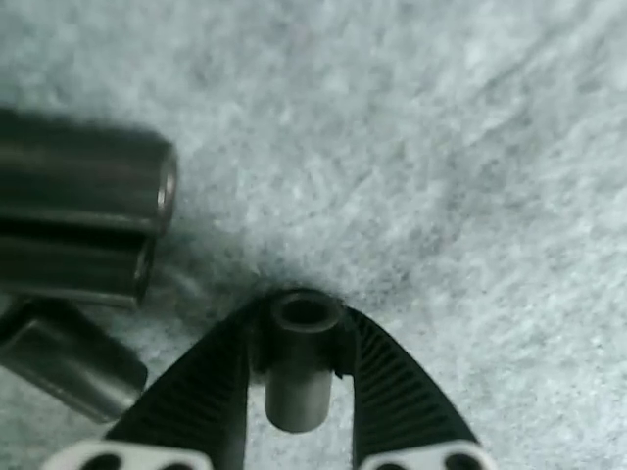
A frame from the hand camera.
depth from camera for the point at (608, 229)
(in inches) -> About 4.3in.
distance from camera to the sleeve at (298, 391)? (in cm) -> About 10.8cm.
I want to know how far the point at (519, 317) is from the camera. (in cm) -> About 12.6cm.
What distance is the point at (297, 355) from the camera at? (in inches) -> About 4.0in.
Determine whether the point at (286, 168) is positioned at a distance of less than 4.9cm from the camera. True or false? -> False.
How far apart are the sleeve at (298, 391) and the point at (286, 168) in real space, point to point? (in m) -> About 0.054m.
